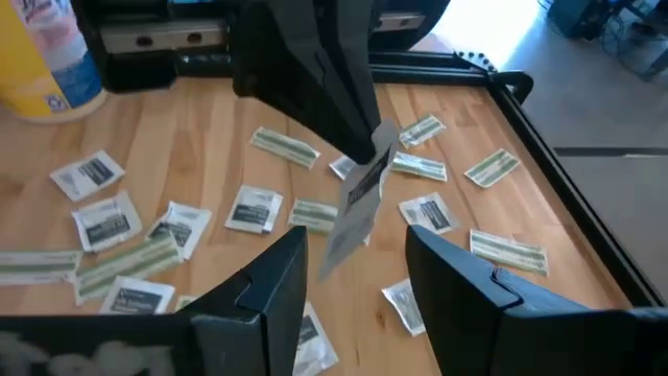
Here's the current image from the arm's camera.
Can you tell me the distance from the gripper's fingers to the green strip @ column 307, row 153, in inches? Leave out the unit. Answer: 13.1
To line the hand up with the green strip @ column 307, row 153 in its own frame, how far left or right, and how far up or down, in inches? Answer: 1.7 left / 2.3 down
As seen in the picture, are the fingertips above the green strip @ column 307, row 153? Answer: no
